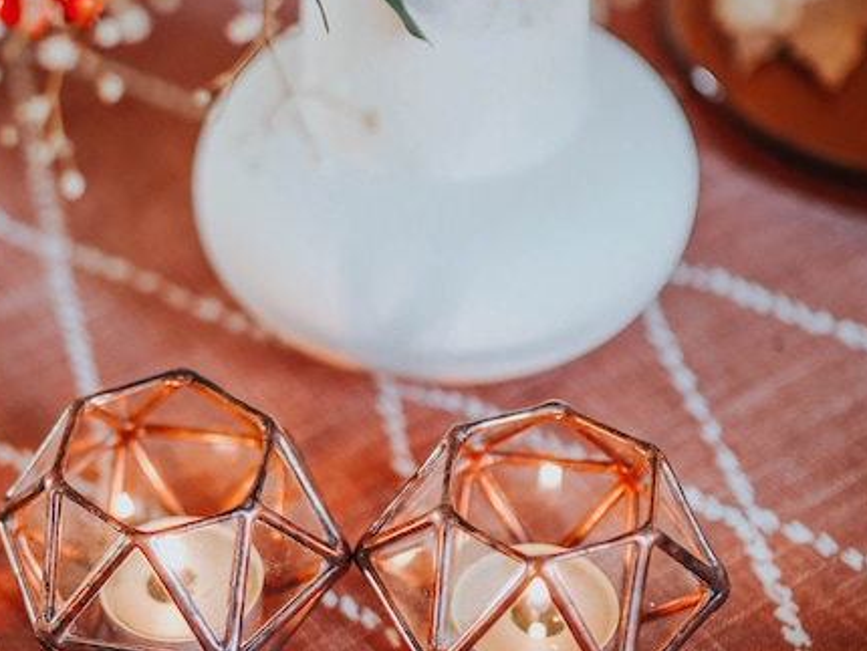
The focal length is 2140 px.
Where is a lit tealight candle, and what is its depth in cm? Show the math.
Pixel: (533, 611)
Opposite edges: (450, 603), (617, 619)
Span in the image = sqrt((617 - 450)**2 + (619 - 603)**2) = 168 px
Real span ~ 4.1 cm
Distance = focal length * real span / span in the image = 2140 * 4.1 / 168 = 52.2 cm
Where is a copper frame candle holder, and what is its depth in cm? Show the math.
Pixel: (543, 567)
Opposite edges: (361, 543), (726, 591)
Span in the image = sqrt((726 - 361)**2 + (591 - 543)**2) = 368 px
Real span ~ 9.0 cm
Distance = focal length * real span / span in the image = 2140 * 9.0 / 368 = 52.3 cm
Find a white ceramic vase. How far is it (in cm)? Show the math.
Pixel: (448, 166)
Opposite edges: (192, 184), (692, 146)
Span in the image = sqrt((692 - 192)**2 + (184 - 146)**2) = 501 px
Real span ~ 13.4 cm
Distance = focal length * real span / span in the image = 2140 * 13.4 / 501 = 57.2 cm
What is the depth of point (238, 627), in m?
0.522
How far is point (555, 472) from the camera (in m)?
0.546
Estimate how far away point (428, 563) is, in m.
0.521
